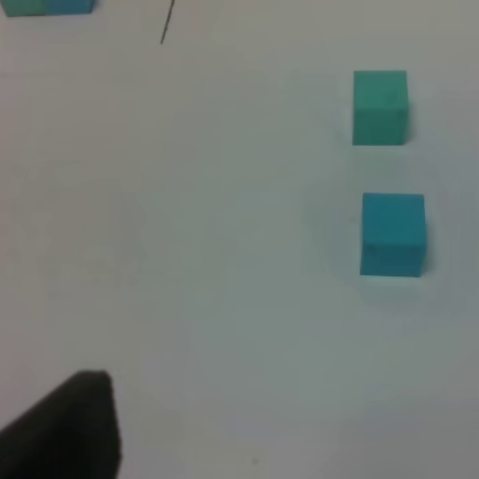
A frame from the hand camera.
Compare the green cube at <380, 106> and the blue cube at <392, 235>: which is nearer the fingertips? blue cube
